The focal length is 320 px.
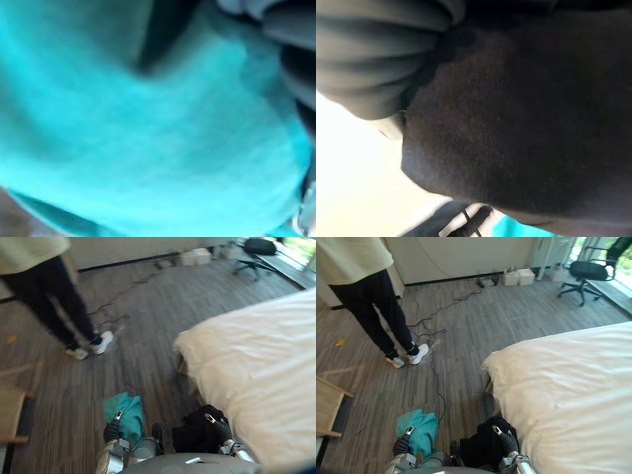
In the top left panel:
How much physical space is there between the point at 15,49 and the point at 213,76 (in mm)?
42

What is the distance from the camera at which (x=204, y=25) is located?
0.219 ft

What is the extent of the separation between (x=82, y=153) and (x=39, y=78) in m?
0.018

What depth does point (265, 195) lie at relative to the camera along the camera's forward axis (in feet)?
0.252

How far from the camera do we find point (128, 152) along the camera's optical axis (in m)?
0.077

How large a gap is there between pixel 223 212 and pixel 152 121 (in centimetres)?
3.1

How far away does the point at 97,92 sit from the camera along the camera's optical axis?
73mm

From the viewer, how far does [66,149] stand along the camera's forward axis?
0.079 metres

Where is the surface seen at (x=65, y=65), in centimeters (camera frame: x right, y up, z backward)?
(-1.9, 1.1, -7.3)

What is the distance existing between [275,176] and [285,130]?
0.012 meters

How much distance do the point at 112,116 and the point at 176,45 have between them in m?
0.021

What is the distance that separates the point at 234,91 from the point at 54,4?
0.039 metres

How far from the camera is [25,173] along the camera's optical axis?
0.274 ft

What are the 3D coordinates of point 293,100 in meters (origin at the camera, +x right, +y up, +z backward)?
(0.032, 0.004, -0.073)

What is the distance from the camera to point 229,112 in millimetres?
72

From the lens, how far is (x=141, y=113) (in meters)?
0.073

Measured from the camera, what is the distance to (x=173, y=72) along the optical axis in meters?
0.070

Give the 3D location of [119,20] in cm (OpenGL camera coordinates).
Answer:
(-0.7, 1.9, -6.9)
